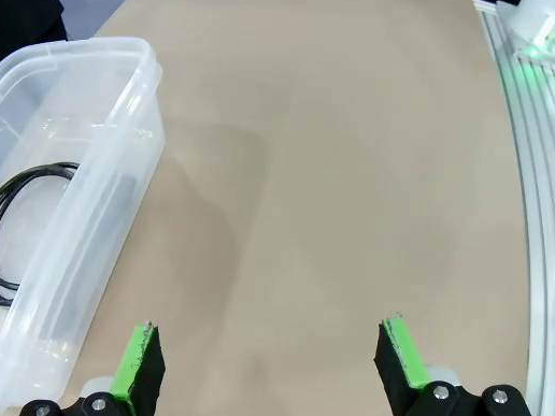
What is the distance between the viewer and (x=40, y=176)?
14.25 inches

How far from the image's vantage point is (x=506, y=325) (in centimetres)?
28.5

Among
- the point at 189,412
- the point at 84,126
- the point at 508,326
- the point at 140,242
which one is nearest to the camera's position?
the point at 189,412

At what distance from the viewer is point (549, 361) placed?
15.37 inches

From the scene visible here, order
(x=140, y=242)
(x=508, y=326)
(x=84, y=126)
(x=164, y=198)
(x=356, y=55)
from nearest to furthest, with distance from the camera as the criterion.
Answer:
(x=508, y=326) → (x=140, y=242) → (x=164, y=198) → (x=84, y=126) → (x=356, y=55)

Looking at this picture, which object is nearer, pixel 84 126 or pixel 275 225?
pixel 275 225

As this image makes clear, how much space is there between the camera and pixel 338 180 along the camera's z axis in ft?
1.200

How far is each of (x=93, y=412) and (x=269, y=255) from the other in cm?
25.0

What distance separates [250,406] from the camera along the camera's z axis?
10.46 inches

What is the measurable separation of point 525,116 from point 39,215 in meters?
0.764

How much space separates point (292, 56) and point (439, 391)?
44.1cm

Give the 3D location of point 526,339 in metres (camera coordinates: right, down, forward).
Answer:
(0.217, 0.112, 0.277)

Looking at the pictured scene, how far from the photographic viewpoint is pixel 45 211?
0.349 metres

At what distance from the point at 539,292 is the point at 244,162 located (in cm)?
42.5

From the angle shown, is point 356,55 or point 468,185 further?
point 356,55

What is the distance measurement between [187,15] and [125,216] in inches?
14.11

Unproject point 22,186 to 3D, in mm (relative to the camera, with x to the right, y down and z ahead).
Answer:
(-271, -25, 353)

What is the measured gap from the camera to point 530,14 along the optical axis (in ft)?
2.184

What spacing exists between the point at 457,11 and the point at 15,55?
0.621 meters

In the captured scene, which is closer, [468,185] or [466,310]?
[466,310]

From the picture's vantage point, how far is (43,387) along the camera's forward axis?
0.232m

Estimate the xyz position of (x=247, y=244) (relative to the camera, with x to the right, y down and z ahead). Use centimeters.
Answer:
(-2.6, 3.2, 33.5)

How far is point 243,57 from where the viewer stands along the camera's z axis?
46.6cm
